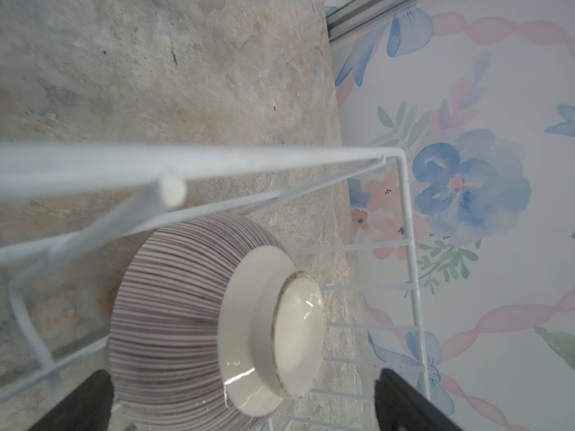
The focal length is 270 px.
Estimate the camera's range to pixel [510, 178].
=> The distance from the camera to pixel [510, 178] comes out to 43.1 cm.
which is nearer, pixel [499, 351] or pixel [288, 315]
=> Of pixel [499, 351] and pixel [288, 315], nearest the camera position is pixel [288, 315].
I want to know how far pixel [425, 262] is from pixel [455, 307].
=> The real-world distance between pixel [425, 262] and pixel [455, 307] is approximately 7.8 cm.
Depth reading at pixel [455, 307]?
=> Pixel [455, 307] has a depth from the camera of 48.1 cm.
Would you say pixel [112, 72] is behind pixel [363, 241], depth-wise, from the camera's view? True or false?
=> False.
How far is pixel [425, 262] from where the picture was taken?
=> Measured from the camera, pixel [425, 262] is 49.6 cm away.
